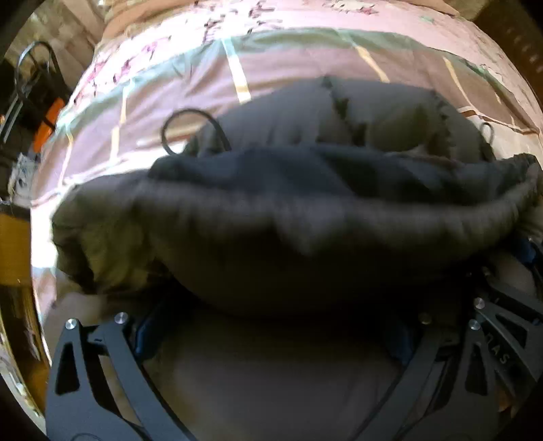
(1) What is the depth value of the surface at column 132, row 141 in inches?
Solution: Around 8.6 inches.
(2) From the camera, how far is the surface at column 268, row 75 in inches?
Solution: Around 8.6 inches.
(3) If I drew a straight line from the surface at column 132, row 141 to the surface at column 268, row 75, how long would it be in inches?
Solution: ~7.7 inches
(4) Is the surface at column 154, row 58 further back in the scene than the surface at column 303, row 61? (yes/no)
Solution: Yes.
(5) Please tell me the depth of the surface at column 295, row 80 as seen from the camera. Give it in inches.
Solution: About 8.5 inches.
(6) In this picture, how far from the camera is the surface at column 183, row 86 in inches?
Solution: Roughly 9.0 inches.
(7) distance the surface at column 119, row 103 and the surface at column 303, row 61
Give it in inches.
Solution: About 12.0 inches.
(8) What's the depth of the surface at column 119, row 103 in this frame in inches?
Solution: Maybe 9.7 inches.
